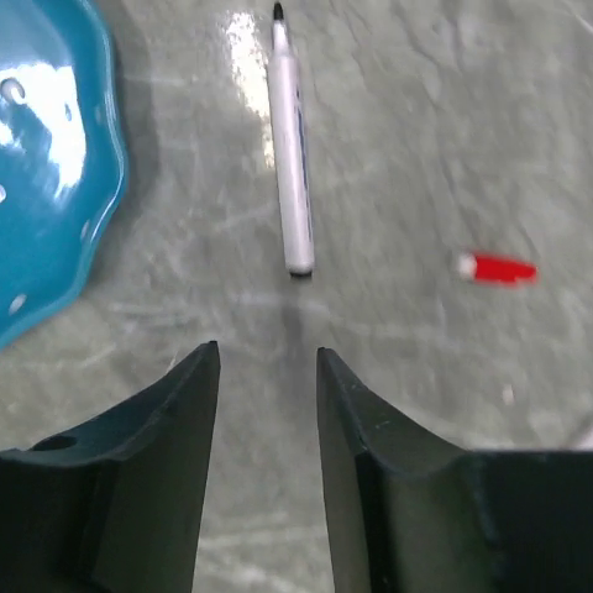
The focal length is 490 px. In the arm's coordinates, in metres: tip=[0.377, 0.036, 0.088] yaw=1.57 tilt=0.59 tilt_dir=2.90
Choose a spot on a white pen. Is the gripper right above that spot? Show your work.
White pen: at (282, 68)
Where the gripper would land: (249, 286)
Error right in the picture ~ 0.014 m
Error up in the picture ~ 0.092 m
Picture right, in the arm's axes = (cos(yaw), sin(yaw)) = (cos(1.57), sin(1.57)) = (0.001, 1.000)
Picture up, in the arm's axes = (-sin(yaw), cos(yaw)) = (-1.000, 0.001)
Move = error right * picture right + error up * picture up = 0.014 * (0.001, 1.000) + 0.092 * (-1.000, 0.001) = (-0.092, 0.014) m
Target = tip + move = (0.377, 0.036) + (-0.092, 0.014) = (0.285, 0.050) m
Distance to move = sqrt((-0.092)**2 + 0.014**2) = 0.093 m
Lined up (within 0.02 m)? 0.093 >= 0.02, so no
